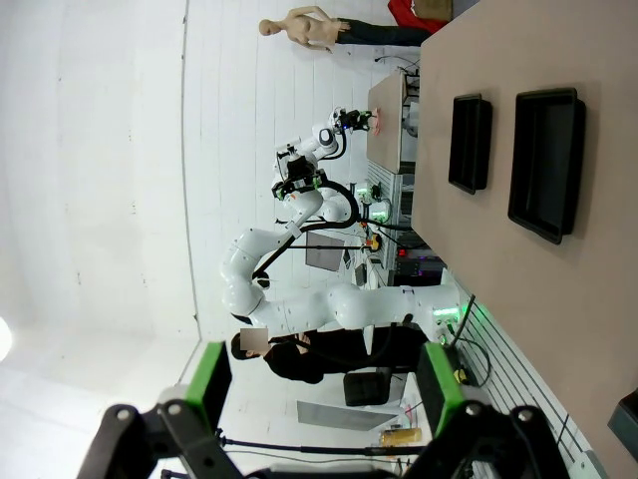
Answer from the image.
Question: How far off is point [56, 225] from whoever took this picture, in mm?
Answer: Somewhere near 3294 millimetres.

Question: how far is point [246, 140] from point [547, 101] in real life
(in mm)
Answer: About 3240 millimetres apart.

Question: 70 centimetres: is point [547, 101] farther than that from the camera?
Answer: No

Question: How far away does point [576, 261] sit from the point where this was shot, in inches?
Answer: 14.1 inches or so.

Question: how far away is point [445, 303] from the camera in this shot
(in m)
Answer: About 1.017 metres from the camera.

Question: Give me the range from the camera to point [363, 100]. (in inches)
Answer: It's 131.5 inches away.

